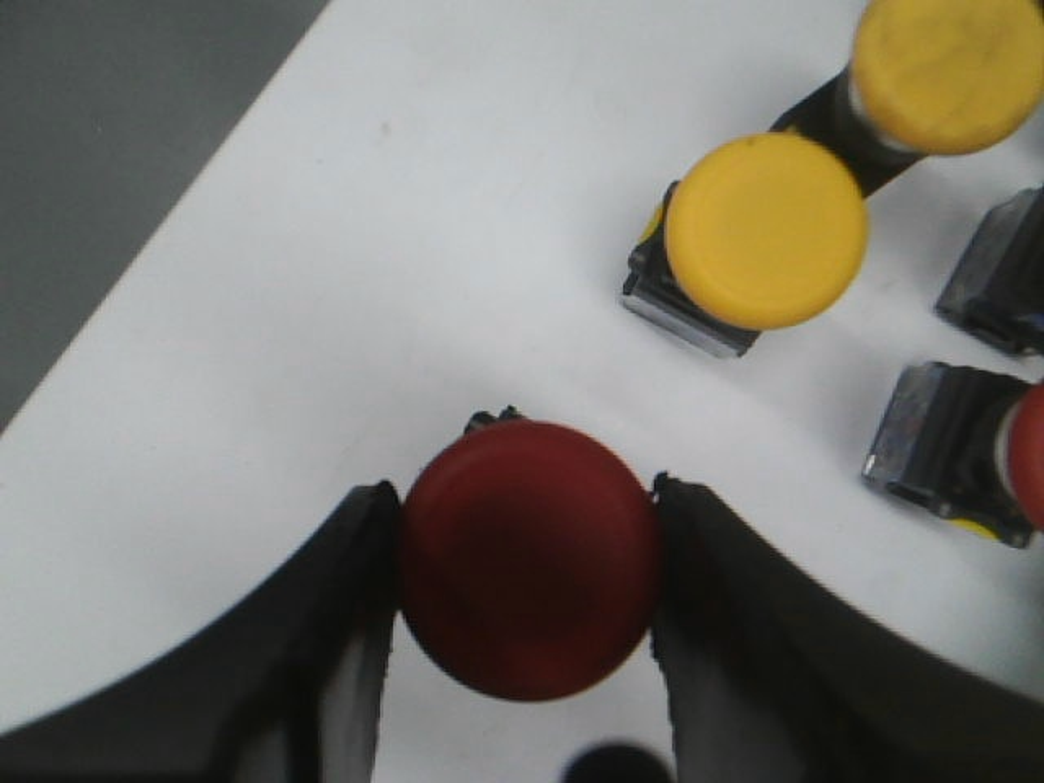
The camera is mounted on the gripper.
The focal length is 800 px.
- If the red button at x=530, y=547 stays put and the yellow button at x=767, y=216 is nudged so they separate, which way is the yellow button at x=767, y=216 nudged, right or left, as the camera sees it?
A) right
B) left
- A)
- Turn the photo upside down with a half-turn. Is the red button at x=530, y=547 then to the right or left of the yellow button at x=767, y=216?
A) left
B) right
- B)
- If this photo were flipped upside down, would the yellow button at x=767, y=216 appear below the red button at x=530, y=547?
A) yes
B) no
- A)
